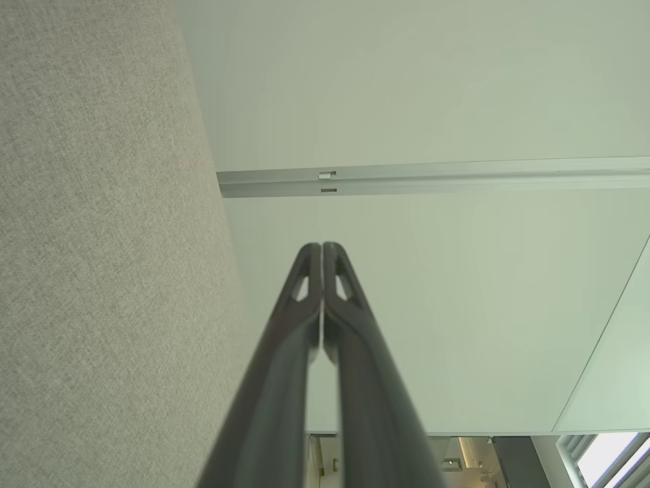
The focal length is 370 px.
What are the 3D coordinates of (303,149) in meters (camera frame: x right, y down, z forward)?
(-0.044, -0.192, 0.735)

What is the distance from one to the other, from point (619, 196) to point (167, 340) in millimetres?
930

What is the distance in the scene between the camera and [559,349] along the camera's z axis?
3.551 feet

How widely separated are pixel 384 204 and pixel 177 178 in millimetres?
574

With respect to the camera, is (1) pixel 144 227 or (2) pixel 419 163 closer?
(1) pixel 144 227

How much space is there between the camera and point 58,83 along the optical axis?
0.561 ft

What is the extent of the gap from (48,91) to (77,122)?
0.022 metres

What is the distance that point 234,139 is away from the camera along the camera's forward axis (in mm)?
727

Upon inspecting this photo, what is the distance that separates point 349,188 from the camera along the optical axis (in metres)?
0.786

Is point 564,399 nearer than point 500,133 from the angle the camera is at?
No

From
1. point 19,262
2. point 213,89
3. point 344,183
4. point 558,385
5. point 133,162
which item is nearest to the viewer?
point 19,262

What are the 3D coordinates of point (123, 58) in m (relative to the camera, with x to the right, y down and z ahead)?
(-0.131, -0.121, 0.225)

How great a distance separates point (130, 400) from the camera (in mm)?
232

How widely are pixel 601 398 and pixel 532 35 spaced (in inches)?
48.94

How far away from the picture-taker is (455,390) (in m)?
1.191

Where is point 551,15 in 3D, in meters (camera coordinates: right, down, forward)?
(0.371, -0.373, 0.583)

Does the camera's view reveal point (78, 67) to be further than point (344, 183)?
No

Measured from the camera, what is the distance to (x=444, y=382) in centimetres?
116.9

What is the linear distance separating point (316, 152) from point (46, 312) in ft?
2.042

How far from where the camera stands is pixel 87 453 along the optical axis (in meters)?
0.194

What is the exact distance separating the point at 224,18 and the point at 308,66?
0.163m

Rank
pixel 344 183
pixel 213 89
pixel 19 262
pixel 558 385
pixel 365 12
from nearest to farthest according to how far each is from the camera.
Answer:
pixel 19 262
pixel 365 12
pixel 213 89
pixel 344 183
pixel 558 385

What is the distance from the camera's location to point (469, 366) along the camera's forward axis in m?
1.122
